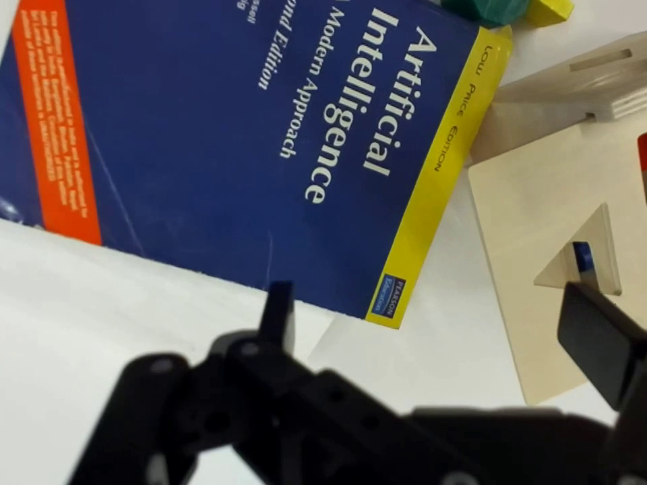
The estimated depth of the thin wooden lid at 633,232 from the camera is 22.8 centimetres.
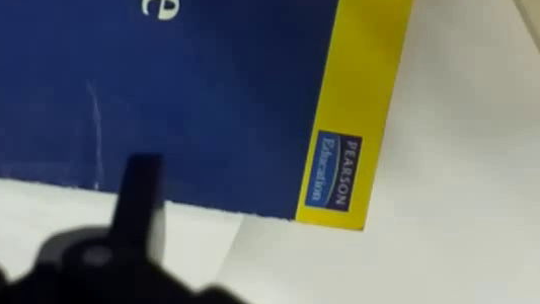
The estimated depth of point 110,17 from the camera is 22.4 centimetres.
